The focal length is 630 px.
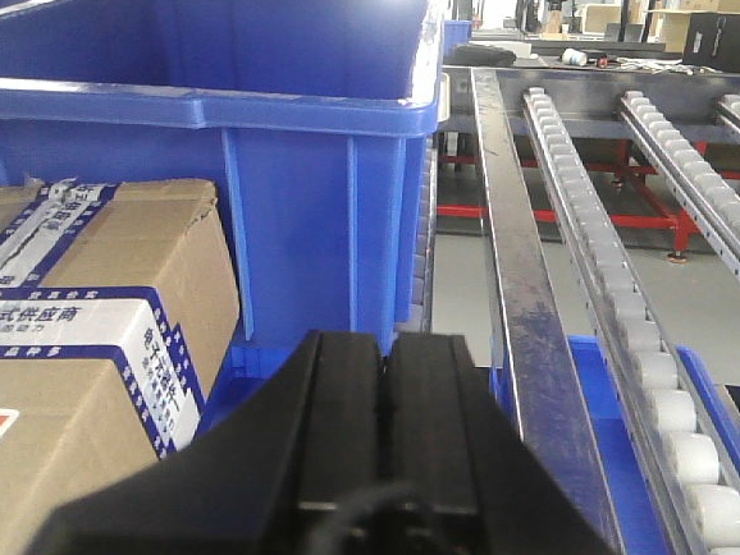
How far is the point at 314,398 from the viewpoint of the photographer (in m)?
0.097

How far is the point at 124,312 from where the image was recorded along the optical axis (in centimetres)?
26.1

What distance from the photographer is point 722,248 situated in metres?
0.618

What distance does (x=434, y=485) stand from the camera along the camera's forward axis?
78mm

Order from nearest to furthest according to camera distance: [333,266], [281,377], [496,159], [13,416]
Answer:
[281,377]
[13,416]
[333,266]
[496,159]

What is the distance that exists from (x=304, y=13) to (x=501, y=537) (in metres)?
0.699

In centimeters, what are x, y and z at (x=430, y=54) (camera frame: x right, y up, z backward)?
(3.8, 14.1, -39.2)

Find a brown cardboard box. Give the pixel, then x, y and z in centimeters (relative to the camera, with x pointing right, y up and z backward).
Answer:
(91, 345), at (-10.5, -2.6, -24.2)

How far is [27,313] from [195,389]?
0.091 meters

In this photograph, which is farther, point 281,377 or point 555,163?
point 555,163

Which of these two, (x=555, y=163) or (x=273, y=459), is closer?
(x=273, y=459)

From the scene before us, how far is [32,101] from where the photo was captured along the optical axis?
11.76 inches

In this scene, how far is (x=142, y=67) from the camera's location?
0.672m

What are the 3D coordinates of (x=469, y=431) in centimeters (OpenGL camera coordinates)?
(1.4, -2.1, -8.9)

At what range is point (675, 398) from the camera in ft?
1.214

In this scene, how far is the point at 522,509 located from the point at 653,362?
14.35 inches

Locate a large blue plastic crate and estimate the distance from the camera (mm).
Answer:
(232,128), 300 mm

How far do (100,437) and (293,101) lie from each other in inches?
6.27

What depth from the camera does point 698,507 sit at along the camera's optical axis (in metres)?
0.343
